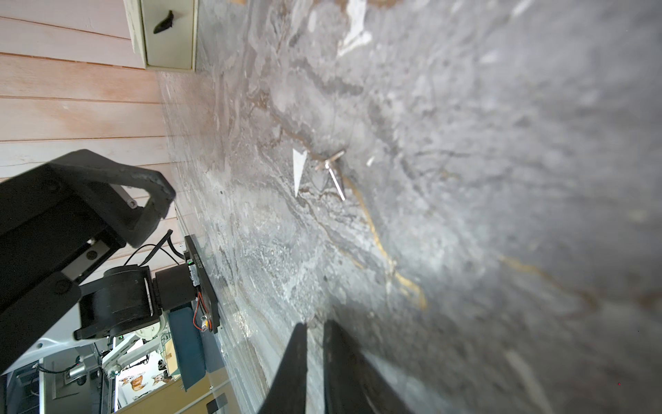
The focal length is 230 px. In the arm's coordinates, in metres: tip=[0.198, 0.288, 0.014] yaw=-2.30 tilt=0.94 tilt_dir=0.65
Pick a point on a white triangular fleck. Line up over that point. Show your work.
White triangular fleck: pixel (299, 172)
Going straight down, the gripper lands at: (330, 329)
Error right in the image ≈ -0.021 m
Error up in the image ≈ 0.060 m
Image right, in the arm's axes = (cos(yaw), sin(yaw)) = (cos(-2.30), sin(-2.30)) = (-0.666, -0.746)
Image up, in the arm's axes = (-sin(yaw), cos(yaw)) = (0.746, -0.666)
Move = error right × image right + error up × image up = -0.021 × (-0.666, -0.746) + 0.060 × (0.746, -0.666) = (0.059, -0.024) m
Target = tip + move = (0.198, 0.288) + (0.059, -0.024) = (0.257, 0.264) m
Distance to move = √(0.059² + (-0.024)²) = 0.064 m
Lined up already (within 0.02 m)? 0.064 ≥ 0.02, so no
